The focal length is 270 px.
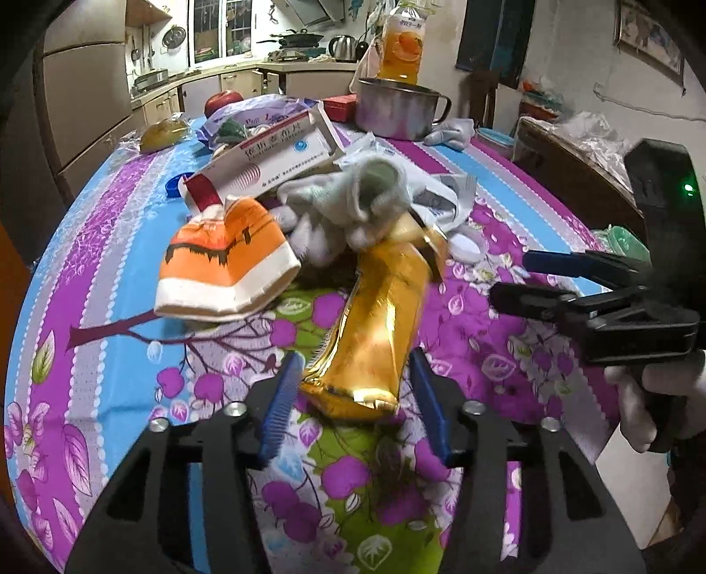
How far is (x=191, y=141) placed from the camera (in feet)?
1.134

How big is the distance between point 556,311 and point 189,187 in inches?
10.36

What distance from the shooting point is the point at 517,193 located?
0.317 m

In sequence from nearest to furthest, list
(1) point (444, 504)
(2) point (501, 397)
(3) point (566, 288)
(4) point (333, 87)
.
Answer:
(1) point (444, 504), (2) point (501, 397), (3) point (566, 288), (4) point (333, 87)

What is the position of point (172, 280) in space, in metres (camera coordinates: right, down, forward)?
(-0.104, -0.006, 0.127)

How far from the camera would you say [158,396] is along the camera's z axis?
0.114 metres

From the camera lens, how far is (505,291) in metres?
0.122

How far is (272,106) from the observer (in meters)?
0.311

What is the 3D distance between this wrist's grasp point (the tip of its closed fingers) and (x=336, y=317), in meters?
0.038

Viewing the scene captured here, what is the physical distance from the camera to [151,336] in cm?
13.6

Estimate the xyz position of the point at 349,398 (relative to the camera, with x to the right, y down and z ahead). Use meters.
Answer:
(-0.003, 0.044, 0.104)

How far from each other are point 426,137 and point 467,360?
359 millimetres

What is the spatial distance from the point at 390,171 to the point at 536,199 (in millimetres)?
332

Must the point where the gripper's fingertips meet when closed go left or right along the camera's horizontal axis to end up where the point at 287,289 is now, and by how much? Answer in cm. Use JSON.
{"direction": "left", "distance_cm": 4.4}

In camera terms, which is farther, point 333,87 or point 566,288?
point 333,87

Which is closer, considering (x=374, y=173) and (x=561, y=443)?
(x=561, y=443)

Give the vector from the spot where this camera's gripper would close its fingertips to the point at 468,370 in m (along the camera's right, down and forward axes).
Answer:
(0.067, 0.012, 0.015)

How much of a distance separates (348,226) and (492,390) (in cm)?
12.6

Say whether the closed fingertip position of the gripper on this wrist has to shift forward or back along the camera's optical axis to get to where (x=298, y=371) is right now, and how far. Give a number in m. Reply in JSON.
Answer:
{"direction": "back", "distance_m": 0.023}

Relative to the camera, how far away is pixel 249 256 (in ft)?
0.504

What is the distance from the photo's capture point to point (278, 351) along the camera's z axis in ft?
0.469

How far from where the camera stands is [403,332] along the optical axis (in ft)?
0.404

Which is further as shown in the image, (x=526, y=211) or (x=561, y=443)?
(x=526, y=211)

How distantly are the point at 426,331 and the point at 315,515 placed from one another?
121mm

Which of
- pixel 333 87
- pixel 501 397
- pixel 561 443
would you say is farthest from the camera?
pixel 333 87

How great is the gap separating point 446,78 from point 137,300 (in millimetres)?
1734

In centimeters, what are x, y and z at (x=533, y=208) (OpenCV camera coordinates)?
(24.0, -11.1, 29.6)
